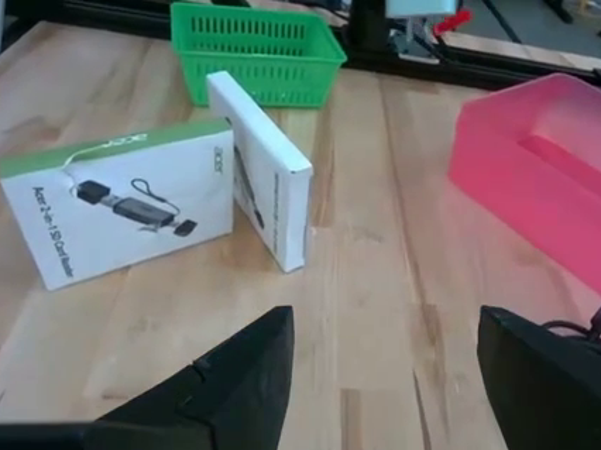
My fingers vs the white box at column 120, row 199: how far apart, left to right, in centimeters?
13.6 to the left

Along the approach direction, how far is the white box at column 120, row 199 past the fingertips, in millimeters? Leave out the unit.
145

